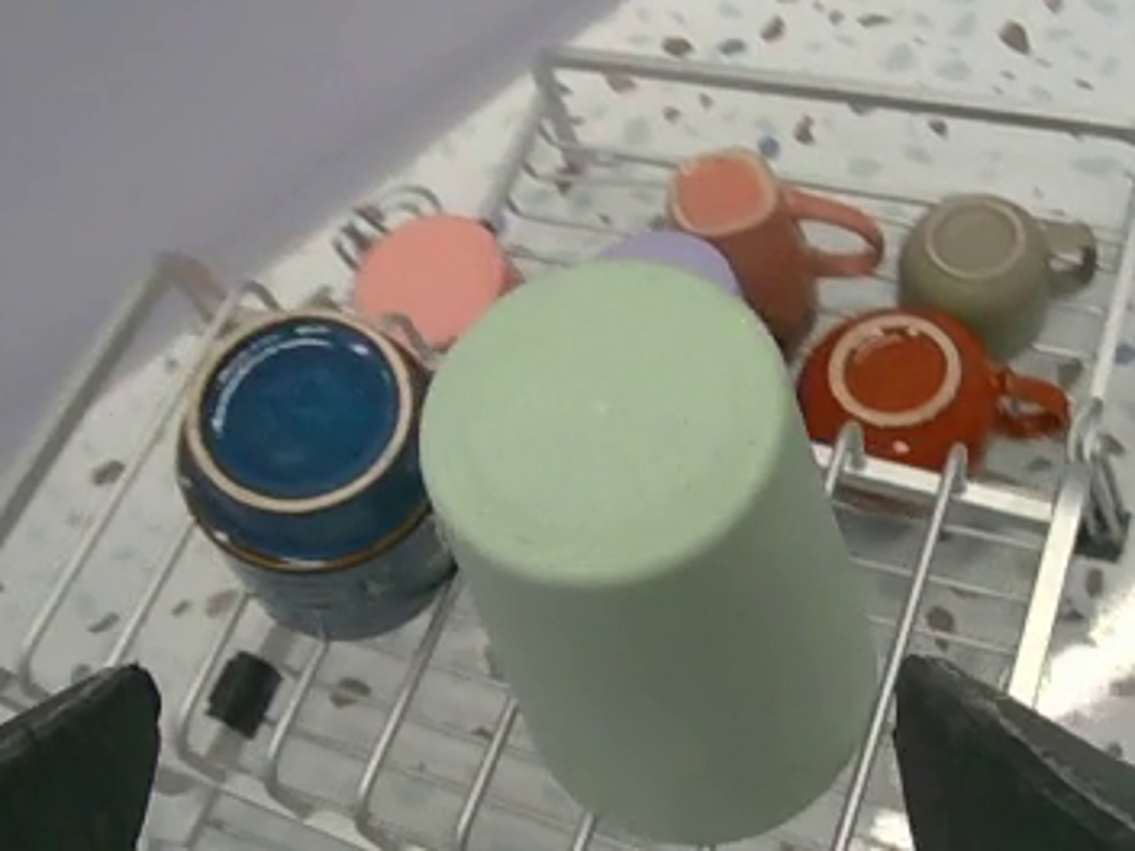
A laser rangefinder at the camera fires one pulse that strikes both the beige cup at pixel (x=978, y=262) and the mint-green cup at pixel (x=620, y=472). Does the reflection off the beige cup at pixel (x=978, y=262) come back later? Yes
Using a camera frame where z increases straight out from the lens, is the z value of the mint-green cup at pixel (x=620, y=472) smaller than that of the beige cup at pixel (x=978, y=262)? Yes
